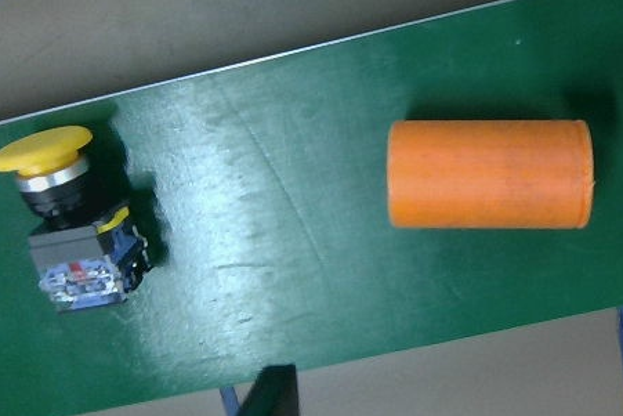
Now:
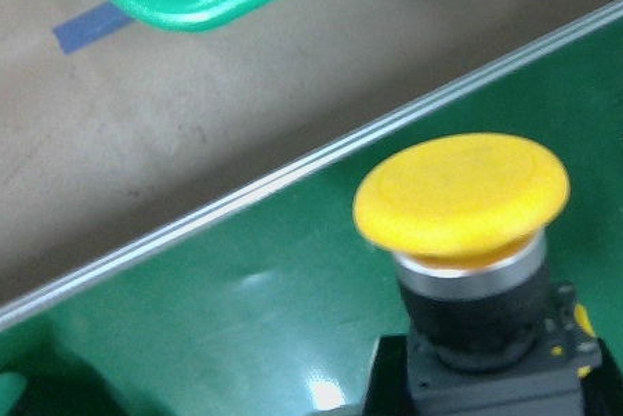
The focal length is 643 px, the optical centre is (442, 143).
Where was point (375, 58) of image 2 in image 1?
[293, 26]
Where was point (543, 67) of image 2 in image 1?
[361, 44]
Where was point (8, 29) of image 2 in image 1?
out of view
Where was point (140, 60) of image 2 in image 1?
out of view
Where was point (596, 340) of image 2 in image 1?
on the gripper
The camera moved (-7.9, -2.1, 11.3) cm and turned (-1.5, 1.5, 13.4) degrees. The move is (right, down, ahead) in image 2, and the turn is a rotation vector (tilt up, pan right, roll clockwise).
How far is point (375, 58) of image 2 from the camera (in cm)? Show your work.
Match in image 1: (293, 26)
Lens distortion: small
With the camera's turn undone = (293, 26) rotated by (1.5, -1.5, -13.4) degrees = (249, 48)
Disparity in x = 249 - 375 = -126 px
Pixels from centre = 249 - 442 = -193 px
Depth = (focal length · move right - pixels from centre · move ahead) / disparity = (643 · (-7.9) - (-193) · 11.3) / (-126) = (-5079.7 - (-2180.9)) / (-126) = -2898.8 / (-126) = 23.0 cm
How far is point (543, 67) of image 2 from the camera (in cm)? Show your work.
Match in image 1: (361, 44)
Lens distortion: small
With the camera's turn undone = (361, 44) rotated by (1.5, -1.5, -13.4) degrees = (321, 50)
Disparity in x = 321 - 543 = -222 px
Pixels from centre = 321 - 442 = -121 px
Depth = (focal length · move right - pixels from centre · move ahead) / disparity = (643 · (-7.9) - (-121) · 11.3) / (-222) = (-5079.7 - (-1367.3)) / (-222) = -3712.4 / (-222) = 16.7 cm
